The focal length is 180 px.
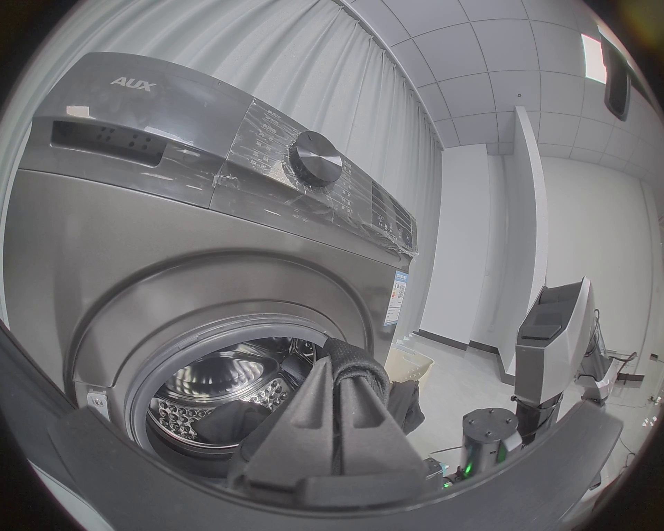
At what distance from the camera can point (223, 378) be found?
1.375ft

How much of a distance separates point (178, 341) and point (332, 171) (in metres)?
0.215

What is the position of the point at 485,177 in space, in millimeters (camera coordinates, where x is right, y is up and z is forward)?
(2132, 1221, 1867)

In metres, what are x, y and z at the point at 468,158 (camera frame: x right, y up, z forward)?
(2.027, 1.593, 2.022)

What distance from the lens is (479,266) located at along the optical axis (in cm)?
189.3

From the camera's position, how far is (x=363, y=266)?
0.255 m

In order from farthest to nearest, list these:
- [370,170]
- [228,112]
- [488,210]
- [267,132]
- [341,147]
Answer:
[488,210] → [370,170] → [341,147] → [267,132] → [228,112]

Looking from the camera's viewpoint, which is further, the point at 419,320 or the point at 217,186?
the point at 419,320

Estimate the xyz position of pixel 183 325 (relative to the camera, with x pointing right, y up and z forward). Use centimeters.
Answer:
(-12.7, -5.2, 12.3)

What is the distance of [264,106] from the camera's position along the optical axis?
0.132 metres

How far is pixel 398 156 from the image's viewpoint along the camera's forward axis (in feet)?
4.398

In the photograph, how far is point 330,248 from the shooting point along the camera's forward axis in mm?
206

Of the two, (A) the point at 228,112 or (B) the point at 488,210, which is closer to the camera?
(A) the point at 228,112

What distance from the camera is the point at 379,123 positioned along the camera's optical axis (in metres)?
1.123

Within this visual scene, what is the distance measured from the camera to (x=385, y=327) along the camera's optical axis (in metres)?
0.337

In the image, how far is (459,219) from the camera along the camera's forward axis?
207.5cm

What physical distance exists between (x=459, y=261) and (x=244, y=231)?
2.567 m

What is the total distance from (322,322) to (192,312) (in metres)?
0.154

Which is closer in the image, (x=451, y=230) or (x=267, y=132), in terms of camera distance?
(x=267, y=132)

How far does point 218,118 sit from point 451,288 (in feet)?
8.493

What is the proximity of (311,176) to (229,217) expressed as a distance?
81 mm

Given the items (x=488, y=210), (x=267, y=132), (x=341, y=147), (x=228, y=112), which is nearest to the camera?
(x=228, y=112)

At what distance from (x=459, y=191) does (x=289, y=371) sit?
9.359ft
